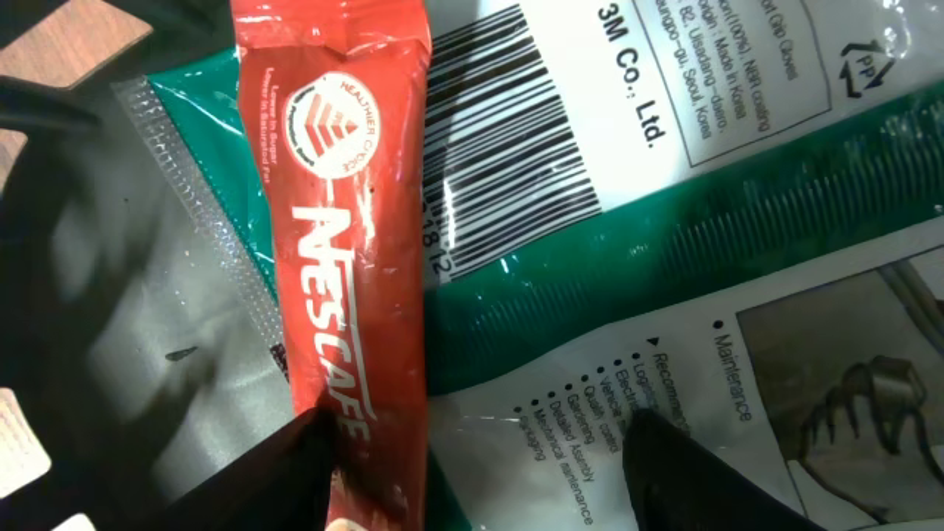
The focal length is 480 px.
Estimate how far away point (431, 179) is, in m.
0.086
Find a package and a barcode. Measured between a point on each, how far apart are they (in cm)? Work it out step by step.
Package: at (332, 53), depth ~ 7.3 cm
Barcode: at (506, 182), depth ~ 8.5 cm
Difference across the image ~ 3.3 cm
Depth difference = 8.5 - 7.3 = 1.2 cm
Distance = sqrt(difference across the image**2 + depth difference**2) = sqrt(3.3**2 + 1.2**2) = 3.5 cm
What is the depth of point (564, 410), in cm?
9.3
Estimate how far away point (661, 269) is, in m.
0.085
